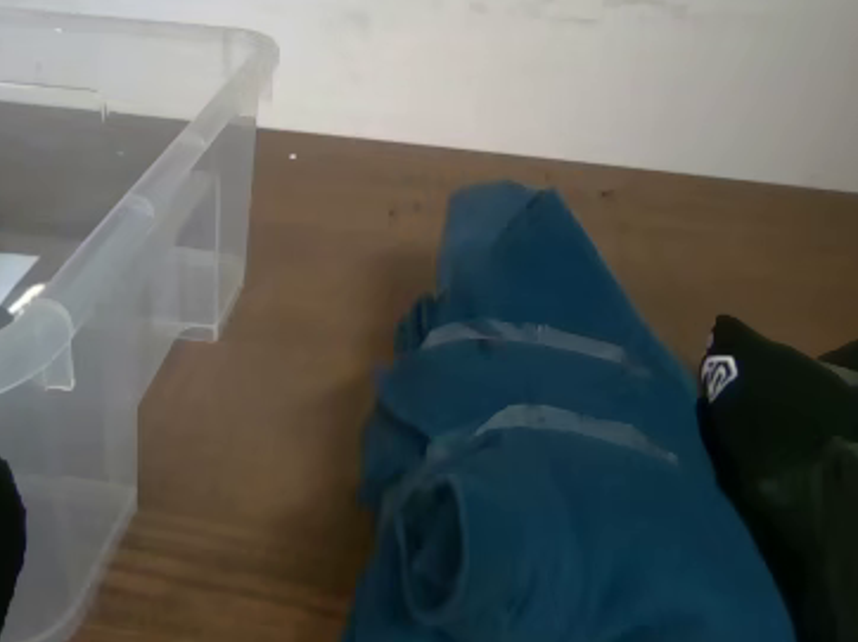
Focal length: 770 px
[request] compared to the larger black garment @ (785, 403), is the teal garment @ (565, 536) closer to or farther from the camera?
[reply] closer
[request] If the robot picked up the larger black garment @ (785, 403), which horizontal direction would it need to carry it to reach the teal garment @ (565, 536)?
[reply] left
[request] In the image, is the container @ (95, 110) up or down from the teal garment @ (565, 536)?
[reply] up
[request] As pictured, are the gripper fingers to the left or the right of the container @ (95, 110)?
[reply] right
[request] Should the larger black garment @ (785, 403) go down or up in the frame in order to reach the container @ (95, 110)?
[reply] up
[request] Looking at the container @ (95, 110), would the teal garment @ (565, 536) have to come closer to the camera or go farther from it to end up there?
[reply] farther
